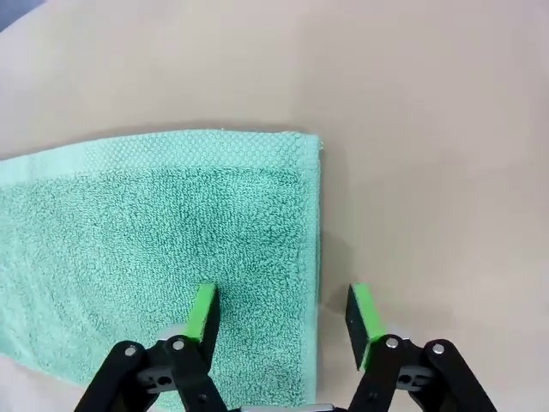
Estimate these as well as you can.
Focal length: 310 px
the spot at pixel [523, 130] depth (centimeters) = 11.7
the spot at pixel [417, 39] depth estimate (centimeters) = 11.4
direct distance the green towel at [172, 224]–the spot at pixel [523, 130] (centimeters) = 18.2
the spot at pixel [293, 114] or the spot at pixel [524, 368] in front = spot at pixel [293, 114]
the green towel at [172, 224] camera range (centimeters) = 14.1
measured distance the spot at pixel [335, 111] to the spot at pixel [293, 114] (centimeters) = 1.8
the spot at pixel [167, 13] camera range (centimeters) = 12.2
